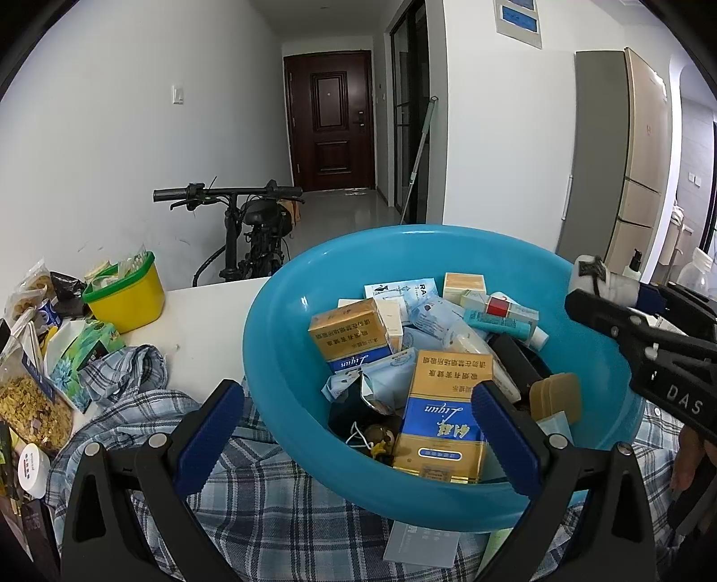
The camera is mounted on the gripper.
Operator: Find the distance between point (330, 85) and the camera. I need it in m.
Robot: 2.89m.
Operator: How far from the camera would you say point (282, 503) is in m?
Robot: 0.16m.
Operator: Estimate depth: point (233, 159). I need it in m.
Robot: 1.51m.
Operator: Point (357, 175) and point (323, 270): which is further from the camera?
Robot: Point (357, 175).
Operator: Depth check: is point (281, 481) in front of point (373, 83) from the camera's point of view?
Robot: Yep.
